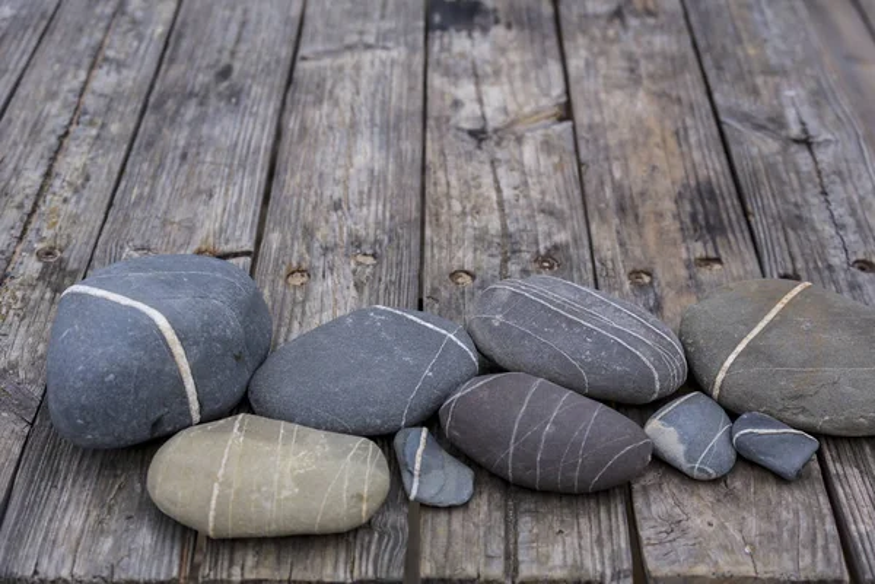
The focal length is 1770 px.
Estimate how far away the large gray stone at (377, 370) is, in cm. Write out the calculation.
Edge pixels: (257, 414), (463, 328)
True size ≈ 10.4 cm
Size in pixels = sqrt((463 - 257)^2 + (414 - 328)^2) = 223 px
Depth = focal length * true size / size in pixels = 1770 * 10.4 / 223 = 82.5 cm
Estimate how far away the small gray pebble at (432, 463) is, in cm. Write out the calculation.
Edge pixels: (400, 472), (473, 472)
True size ≈ 3.3 cm
Size in pixels = 473 - 400 = 73 px
Depth = focal length * true size / size in pixels = 1770 * 3.3 / 73 = 80.0 cm
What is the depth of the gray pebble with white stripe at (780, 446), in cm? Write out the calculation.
Edge pixels: (732, 423), (809, 461)
True size ≈ 3.9 cm
Size in pixels = sqrt((809 - 732)^2 + (461 - 423)^2) = 86 px
Depth = focal length * true size / size in pixels = 1770 * 3.9 / 86 = 80.3 cm
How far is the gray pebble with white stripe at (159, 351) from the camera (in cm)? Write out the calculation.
Edge pixels: (47, 348), (270, 348)
True size ≈ 10.1 cm
Size in pixels = 270 - 47 = 223 px
Depth = focal length * true size / size in pixels = 1770 * 10.1 / 223 = 80.2 cm
